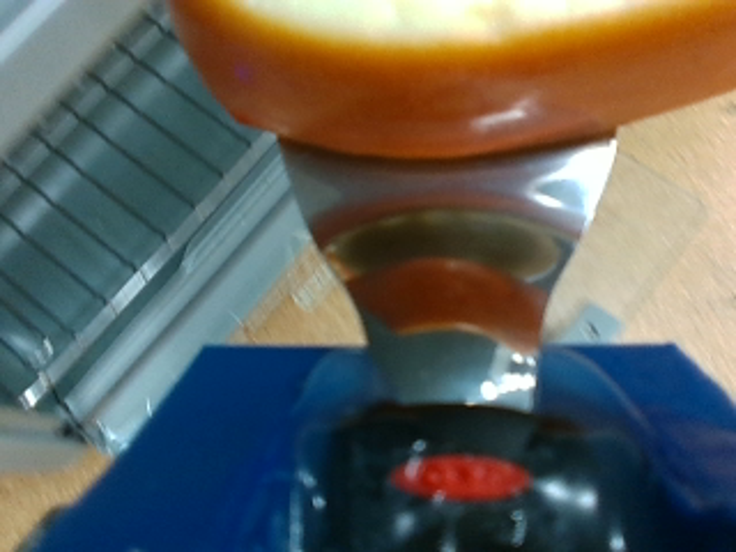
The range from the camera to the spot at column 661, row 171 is 432 mm.
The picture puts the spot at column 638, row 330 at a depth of 411 mm.
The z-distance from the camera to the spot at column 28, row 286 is 295 mm.
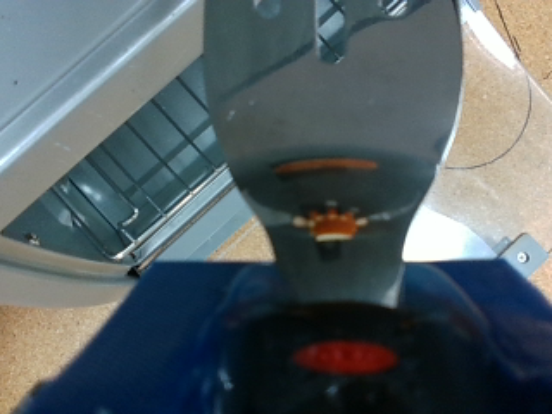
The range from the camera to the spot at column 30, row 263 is 210 mm.
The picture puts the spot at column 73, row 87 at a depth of 168 mm.
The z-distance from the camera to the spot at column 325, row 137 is 89 mm.
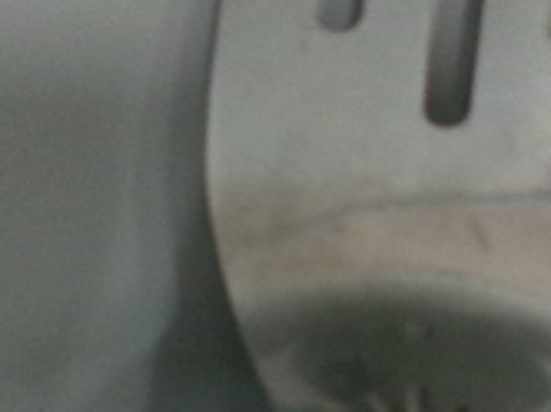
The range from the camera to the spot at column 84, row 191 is 95 mm.
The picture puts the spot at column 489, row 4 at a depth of 92 mm.
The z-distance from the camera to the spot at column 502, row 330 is 83 mm.
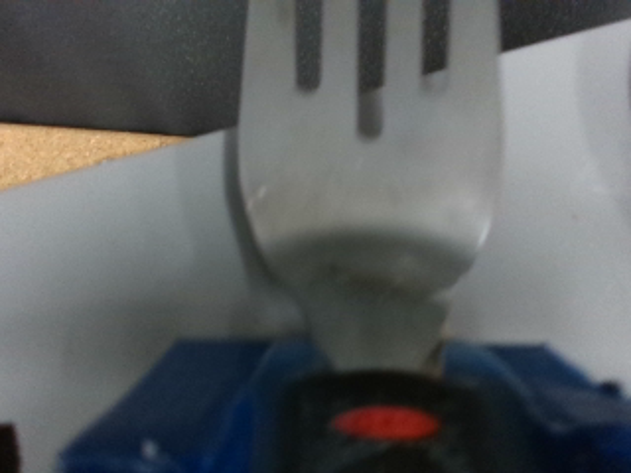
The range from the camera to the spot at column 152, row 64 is 338 mm.
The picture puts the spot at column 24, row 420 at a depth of 91 mm.
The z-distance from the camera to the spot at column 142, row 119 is 383 mm.
